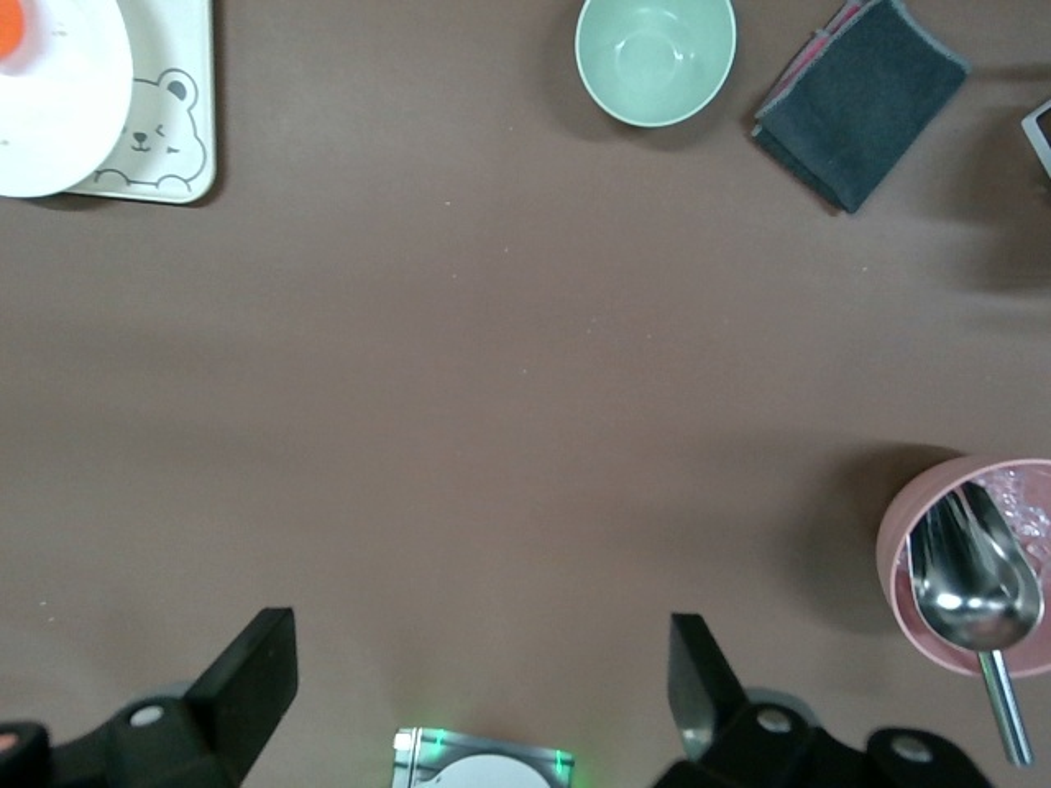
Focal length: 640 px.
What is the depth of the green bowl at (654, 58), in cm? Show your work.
Physical span ~ 12.0 cm
Edges: (578, 63), (731, 63)
Span in pixels = 731 - 578 = 153 px
Depth = focal length * physical span / span in pixels = 640 * 12.0 / 153 = 50.2 cm
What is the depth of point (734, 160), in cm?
54.5
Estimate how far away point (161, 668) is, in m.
0.69
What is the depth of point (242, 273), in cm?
58.5
